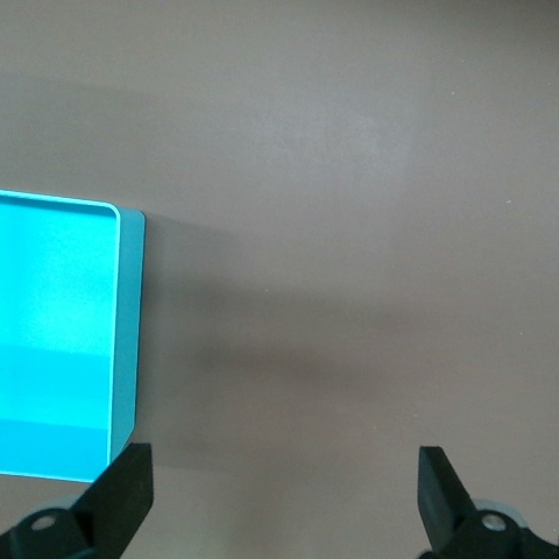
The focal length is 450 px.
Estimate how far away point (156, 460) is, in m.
0.626
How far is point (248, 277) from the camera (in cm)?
58.6
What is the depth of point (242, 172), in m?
0.564
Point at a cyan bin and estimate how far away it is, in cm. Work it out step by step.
Position in the image: (41, 270)
Edges: (28, 475), (42, 196)
Size in pixels = √((42 - 28)² + (475 - 196)²) = 279 px
Real size ≈ 33.5 cm
Depth = focal length · real size / size in pixels = 450 · 33.5 / 279 = 54.0 cm
